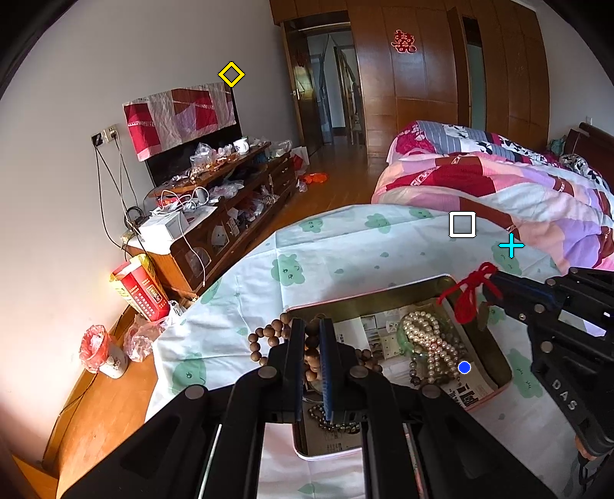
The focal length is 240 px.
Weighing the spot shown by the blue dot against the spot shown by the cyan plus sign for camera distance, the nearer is the spot shown by the blue dot.
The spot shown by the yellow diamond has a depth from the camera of 1502 mm.
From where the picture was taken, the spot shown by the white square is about 367 mm away.
